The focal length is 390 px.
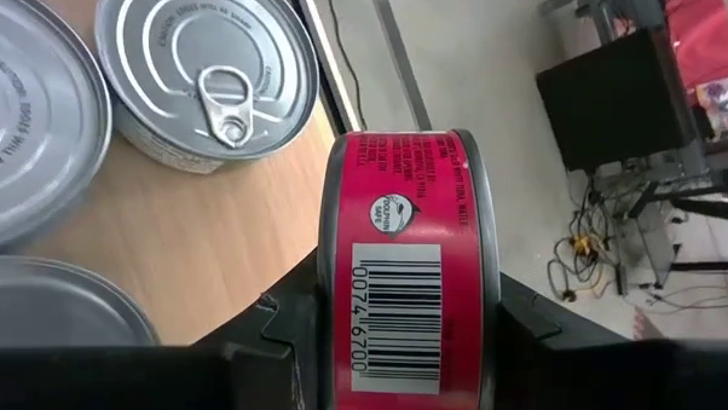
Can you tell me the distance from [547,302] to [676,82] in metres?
2.401

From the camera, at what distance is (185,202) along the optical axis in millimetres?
165

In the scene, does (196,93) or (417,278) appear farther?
(196,93)

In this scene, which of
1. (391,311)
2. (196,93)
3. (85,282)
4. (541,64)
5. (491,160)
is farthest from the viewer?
(541,64)

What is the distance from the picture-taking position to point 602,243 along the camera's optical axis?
7.732ft

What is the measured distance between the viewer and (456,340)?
0.237ft

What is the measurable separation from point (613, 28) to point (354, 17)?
1.779 m

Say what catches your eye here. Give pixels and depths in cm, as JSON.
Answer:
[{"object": "red-labelled tin", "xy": [404, 267], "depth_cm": 7.4}]

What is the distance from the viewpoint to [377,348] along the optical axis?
7.3 cm

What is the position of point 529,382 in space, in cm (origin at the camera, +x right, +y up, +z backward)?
(2.6, -2.8, -6.2)

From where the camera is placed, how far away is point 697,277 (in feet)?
9.620

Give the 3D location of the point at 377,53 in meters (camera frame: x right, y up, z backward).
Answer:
(0.052, 0.571, -1.475)

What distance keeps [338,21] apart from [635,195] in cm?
223.8

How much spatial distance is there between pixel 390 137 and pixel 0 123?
11.1 centimetres

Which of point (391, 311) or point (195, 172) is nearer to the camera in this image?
point (391, 311)

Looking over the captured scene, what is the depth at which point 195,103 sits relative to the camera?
14.4 cm

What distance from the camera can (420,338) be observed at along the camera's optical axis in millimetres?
72

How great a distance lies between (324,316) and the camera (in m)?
0.077
